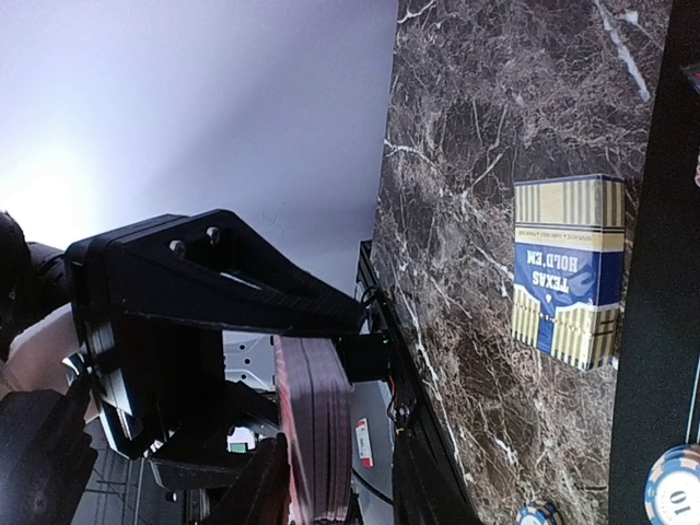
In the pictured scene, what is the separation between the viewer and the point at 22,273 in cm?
13.3

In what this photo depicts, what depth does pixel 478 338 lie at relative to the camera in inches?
10.88

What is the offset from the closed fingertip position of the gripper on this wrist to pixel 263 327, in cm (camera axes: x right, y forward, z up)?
(-2.3, 1.3, 3.3)

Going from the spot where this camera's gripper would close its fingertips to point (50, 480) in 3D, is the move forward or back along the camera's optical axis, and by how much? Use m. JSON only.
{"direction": "back", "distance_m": 0.023}

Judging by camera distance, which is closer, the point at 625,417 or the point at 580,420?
the point at 625,417

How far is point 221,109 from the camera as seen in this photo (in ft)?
1.537

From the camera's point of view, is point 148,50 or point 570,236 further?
point 148,50

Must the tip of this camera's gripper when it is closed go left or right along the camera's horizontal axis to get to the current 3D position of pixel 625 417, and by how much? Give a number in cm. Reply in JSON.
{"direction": "right", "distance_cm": 13.4}

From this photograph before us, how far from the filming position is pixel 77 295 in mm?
111

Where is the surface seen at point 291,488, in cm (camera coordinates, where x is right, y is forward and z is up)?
(-1.4, 9.3, -6.4)

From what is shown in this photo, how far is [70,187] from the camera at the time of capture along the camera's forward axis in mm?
479

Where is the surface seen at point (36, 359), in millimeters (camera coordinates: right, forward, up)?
(-102, 95, -32)

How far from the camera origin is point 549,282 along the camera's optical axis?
0.557 ft

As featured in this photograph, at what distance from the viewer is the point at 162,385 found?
0.137 meters

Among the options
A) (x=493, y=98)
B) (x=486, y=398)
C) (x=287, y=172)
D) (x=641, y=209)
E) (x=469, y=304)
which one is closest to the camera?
(x=641, y=209)

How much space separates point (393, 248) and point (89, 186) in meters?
0.469

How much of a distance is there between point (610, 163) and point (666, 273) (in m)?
0.060

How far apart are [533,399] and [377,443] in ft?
1.337

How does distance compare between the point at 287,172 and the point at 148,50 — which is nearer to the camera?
the point at 148,50

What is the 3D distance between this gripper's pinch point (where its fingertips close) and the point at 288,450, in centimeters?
1.6

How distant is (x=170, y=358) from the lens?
14.0cm

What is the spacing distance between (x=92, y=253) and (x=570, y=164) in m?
0.220

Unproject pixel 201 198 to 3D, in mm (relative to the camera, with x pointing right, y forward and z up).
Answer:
(-209, 537, 98)

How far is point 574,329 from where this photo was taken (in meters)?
0.151

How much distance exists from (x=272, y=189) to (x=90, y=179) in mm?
293

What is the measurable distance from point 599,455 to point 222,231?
0.696ft

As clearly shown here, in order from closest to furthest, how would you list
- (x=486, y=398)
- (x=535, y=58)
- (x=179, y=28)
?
(x=535, y=58), (x=486, y=398), (x=179, y=28)
